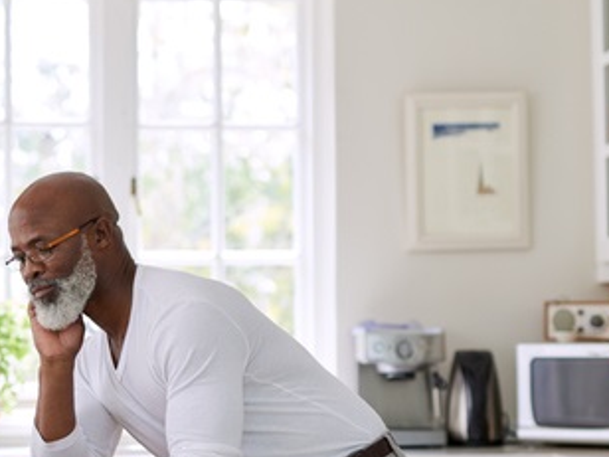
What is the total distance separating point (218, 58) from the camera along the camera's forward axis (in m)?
4.95

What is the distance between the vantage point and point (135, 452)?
4.40 metres

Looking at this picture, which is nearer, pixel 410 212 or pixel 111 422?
pixel 111 422

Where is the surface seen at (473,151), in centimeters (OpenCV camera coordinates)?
(52, -24, 492)

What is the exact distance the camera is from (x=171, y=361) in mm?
2444

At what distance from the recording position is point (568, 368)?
180 inches

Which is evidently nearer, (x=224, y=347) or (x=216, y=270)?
(x=224, y=347)

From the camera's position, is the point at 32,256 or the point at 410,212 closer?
the point at 32,256

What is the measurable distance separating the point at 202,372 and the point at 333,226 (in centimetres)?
246

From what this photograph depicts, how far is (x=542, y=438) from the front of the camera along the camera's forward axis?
4.54 m

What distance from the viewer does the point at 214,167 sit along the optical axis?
4.92 m

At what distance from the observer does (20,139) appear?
4.80 meters

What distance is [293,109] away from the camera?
5.00 m

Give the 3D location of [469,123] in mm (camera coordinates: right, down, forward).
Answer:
(505, -321, 4912)

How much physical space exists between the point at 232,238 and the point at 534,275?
943 millimetres

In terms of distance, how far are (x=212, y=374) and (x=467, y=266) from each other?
8.45 feet

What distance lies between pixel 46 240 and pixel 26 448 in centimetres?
214

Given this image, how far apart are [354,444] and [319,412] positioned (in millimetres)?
85

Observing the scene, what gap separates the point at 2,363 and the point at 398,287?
1.23 meters

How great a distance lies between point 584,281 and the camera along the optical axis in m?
4.98

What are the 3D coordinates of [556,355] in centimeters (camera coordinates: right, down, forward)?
(72, 36, 458)
